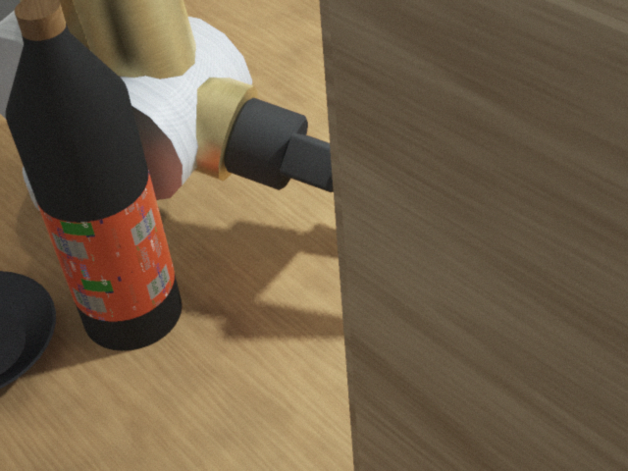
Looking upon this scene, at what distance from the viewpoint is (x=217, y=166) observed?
2.582ft

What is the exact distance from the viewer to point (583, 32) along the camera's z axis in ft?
0.813

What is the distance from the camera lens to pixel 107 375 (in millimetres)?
806

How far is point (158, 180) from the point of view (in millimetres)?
794

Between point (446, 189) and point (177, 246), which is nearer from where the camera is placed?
point (446, 189)

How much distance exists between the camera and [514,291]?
0.332 meters

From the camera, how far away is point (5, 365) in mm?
816

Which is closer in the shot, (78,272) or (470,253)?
(470,253)

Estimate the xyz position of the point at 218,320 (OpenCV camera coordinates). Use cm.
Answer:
(-8.4, 7.4, 84.0)

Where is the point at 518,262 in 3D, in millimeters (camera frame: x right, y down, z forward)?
(68, 9, 321)

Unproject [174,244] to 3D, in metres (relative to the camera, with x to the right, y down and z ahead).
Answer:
(-0.132, 0.009, 0.909)

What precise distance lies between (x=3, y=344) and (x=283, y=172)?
0.292 meters

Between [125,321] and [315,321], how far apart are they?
6.37 inches

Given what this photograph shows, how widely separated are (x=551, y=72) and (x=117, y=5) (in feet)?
1.746

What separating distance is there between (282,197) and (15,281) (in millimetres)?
263

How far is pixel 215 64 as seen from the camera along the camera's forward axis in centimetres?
80.1

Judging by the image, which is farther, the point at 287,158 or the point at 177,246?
the point at 177,246

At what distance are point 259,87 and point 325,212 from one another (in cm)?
21.8

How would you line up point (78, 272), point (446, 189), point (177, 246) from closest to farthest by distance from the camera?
point (446, 189), point (78, 272), point (177, 246)

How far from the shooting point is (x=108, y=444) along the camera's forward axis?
0.758m

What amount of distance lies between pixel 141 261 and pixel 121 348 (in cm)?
10.1

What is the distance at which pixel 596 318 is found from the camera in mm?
308

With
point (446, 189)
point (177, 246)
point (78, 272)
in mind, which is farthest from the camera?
point (177, 246)
